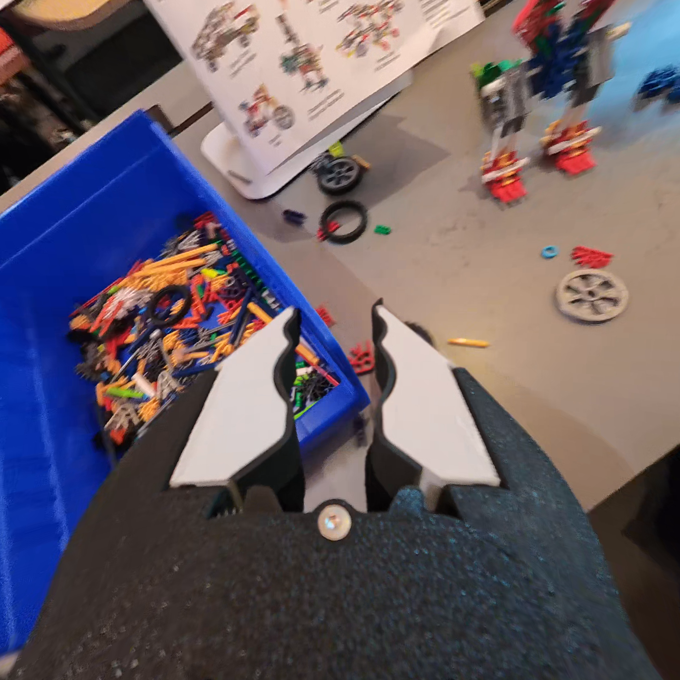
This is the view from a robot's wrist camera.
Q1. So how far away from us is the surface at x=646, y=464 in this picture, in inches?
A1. 6.3 inches

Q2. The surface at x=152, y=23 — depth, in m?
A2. 0.958 meters

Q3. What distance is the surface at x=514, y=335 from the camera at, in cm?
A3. 20.0 centimeters

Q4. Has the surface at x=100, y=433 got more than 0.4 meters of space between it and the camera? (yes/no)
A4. No

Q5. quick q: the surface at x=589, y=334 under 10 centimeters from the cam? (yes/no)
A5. No

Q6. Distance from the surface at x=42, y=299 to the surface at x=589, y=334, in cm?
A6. 45.4 centimeters

